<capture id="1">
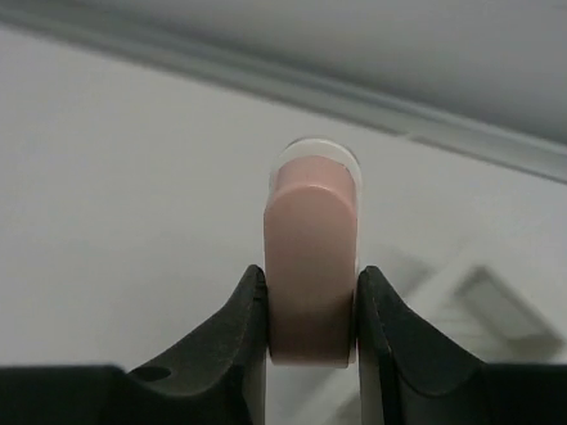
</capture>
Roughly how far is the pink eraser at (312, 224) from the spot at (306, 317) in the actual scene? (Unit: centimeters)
2.6 cm
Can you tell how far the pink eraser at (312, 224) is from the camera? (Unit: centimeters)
11.5 cm
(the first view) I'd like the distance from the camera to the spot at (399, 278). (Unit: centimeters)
45.8 cm
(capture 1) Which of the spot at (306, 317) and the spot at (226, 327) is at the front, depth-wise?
The spot at (226, 327)
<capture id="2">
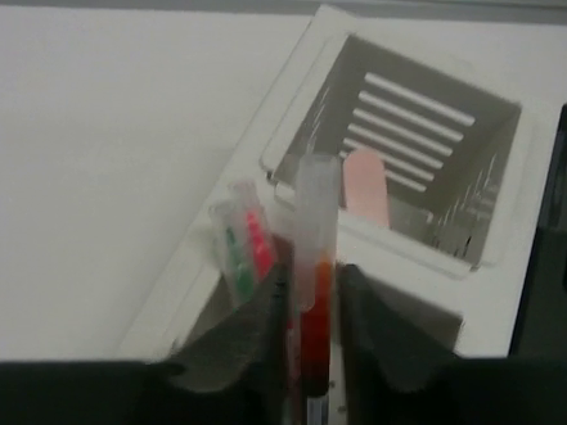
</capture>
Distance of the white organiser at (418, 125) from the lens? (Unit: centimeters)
22.3 cm
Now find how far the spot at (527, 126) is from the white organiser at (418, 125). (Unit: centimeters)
5.0 cm
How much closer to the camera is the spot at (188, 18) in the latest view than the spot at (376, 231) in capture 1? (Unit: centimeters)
11.0 cm
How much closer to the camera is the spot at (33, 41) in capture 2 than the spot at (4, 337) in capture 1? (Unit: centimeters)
12.9 cm
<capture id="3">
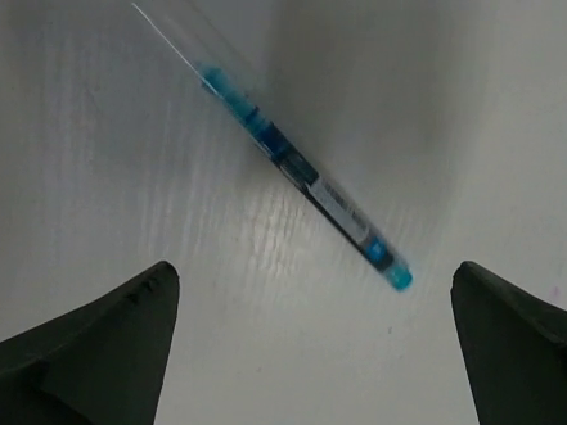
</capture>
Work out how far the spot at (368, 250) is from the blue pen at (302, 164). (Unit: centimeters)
4.4 cm
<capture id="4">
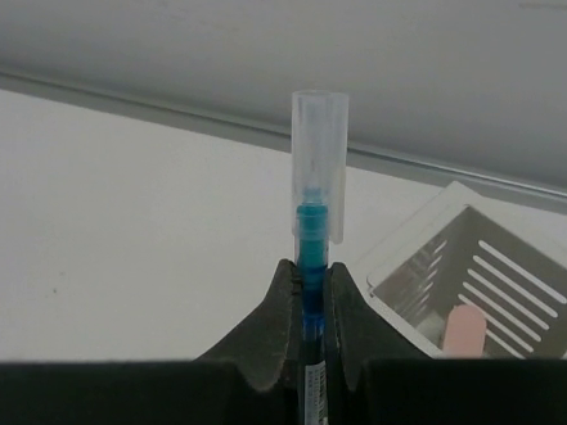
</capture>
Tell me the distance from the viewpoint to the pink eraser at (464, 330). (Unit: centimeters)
27.1 cm
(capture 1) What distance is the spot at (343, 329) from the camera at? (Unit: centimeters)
12.7 cm
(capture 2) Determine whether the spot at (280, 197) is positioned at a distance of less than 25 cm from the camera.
Yes
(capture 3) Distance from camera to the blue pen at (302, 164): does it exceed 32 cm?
No
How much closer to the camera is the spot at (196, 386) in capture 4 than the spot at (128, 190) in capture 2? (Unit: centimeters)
27.0 cm
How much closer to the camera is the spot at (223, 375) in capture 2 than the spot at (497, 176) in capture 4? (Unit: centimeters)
38.8 cm
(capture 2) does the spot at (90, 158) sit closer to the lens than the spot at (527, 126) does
No
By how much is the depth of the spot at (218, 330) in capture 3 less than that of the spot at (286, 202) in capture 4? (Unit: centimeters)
22.3 cm
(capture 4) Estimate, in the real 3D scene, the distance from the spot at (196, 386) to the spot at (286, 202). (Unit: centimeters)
40.0 cm
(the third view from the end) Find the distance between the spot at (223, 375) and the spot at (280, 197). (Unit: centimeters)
9.5 cm
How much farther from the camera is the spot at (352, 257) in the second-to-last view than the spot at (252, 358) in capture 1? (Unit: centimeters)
10.5 cm
